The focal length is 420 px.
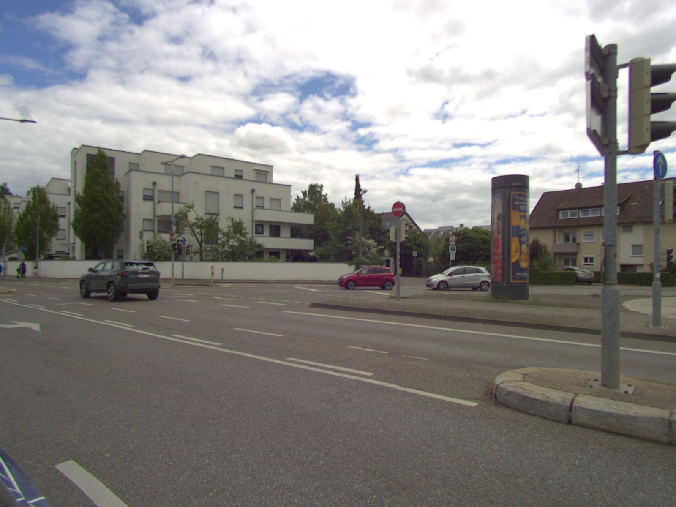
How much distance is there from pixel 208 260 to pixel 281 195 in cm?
1213

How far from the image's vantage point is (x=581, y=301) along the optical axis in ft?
56.6

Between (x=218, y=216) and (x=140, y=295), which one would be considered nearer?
(x=140, y=295)

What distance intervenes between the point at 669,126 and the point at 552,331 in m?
6.72

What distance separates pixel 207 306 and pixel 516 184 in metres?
12.5

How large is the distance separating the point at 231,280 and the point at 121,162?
1723 centimetres

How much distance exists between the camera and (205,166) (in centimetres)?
4332

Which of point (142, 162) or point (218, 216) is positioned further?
point (142, 162)

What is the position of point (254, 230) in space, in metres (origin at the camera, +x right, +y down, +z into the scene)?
(-8.91, -2.35, 45.07)

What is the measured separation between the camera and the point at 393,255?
5395cm

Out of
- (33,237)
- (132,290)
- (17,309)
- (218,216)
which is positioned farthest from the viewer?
(33,237)

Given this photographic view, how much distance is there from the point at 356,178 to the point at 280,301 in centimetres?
4948

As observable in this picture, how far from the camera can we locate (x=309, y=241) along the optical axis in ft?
159

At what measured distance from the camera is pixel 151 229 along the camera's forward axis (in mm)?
41022

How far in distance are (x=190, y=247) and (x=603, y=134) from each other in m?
36.3

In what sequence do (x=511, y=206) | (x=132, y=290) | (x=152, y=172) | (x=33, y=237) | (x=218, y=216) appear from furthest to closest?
(x=33, y=237) > (x=152, y=172) > (x=218, y=216) > (x=511, y=206) > (x=132, y=290)

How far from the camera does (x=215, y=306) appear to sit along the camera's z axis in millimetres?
15184

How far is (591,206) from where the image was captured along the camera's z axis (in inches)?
1858

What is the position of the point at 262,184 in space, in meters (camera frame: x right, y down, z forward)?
(-8.19, -7.23, 45.76)

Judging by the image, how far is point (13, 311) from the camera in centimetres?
1275

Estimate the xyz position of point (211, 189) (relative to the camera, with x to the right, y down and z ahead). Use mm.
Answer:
(-12663, -6267, 42089)

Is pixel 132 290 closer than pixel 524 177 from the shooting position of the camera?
Yes

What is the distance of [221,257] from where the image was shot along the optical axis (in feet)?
130
